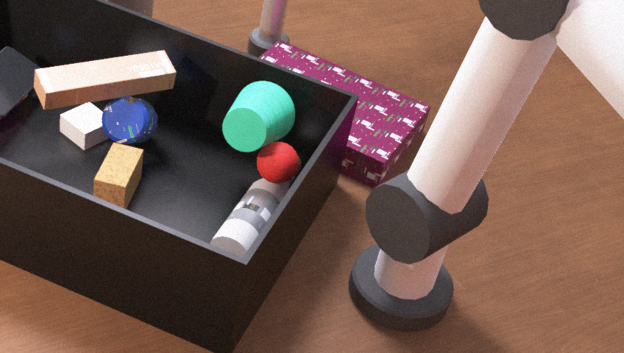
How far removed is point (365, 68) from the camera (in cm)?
189.0

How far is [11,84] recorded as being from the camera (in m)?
1.57

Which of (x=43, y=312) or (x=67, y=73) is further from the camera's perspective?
(x=67, y=73)

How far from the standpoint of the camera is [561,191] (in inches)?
67.58

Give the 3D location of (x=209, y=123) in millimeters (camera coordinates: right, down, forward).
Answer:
(-161, -84, 1647)

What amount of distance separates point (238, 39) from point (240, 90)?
32.5 centimetres

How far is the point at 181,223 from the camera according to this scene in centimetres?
149.8

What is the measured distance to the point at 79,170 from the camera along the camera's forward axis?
5.071 ft

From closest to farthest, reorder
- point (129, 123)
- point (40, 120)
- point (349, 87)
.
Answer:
point (129, 123), point (40, 120), point (349, 87)

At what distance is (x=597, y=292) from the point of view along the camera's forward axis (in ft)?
5.08

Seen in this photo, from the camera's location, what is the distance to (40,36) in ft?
5.50

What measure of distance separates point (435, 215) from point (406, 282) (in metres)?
0.14

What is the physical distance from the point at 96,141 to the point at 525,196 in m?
0.68

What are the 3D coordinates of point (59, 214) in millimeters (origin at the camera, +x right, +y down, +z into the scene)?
(-311, 47, 1295)

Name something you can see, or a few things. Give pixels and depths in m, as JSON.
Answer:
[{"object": "box", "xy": [119, 175], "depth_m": 1.469}, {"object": "cup", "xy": [258, 117], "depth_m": 1.439}]

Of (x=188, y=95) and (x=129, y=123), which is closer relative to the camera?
(x=129, y=123)

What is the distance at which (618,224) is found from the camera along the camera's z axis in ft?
5.50

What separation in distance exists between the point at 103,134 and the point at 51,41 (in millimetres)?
196
